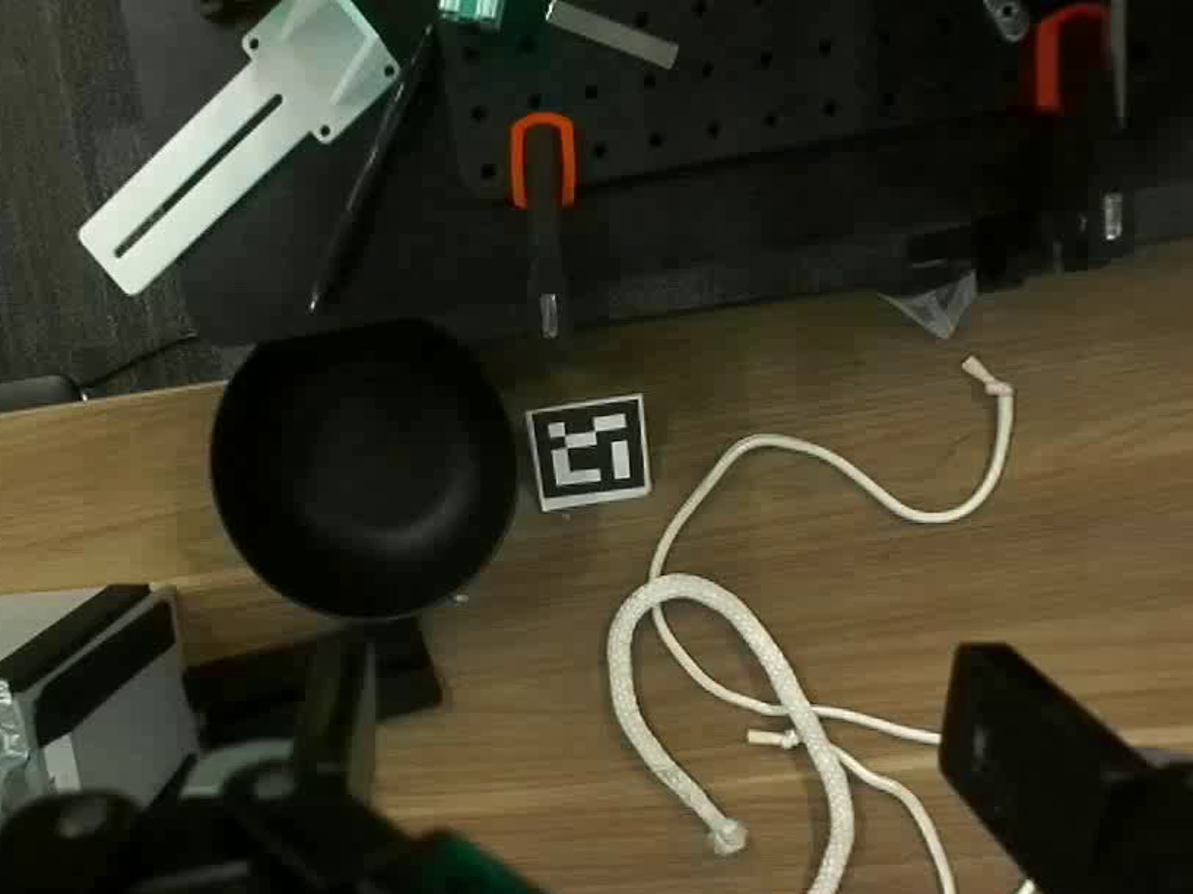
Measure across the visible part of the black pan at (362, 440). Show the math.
True span ≈ 16.8 cm
Opposite edges: (214, 499), (513, 451)
Span in the image = √((513 - 214)² + (499 - 451)²) = 303 px
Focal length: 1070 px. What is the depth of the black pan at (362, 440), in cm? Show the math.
Distance = focal length × true span / span in the image = 1070 × 16.8 / 303 = 59.3 cm
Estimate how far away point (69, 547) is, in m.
0.676
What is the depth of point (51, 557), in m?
0.678
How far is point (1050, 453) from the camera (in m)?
0.606
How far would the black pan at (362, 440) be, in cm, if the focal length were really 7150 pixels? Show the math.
Distance = focal length × true span / span in the image = 7150 × 16.8 / 303 = 396.4 cm
